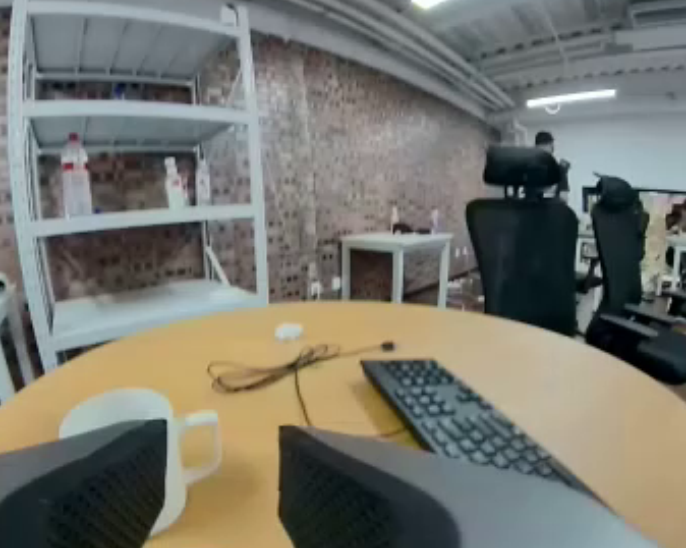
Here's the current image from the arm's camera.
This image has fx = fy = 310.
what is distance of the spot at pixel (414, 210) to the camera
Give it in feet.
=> 11.0 feet
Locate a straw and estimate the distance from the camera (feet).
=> I can't see the straw here.
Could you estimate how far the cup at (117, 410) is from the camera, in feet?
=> 0.6 feet
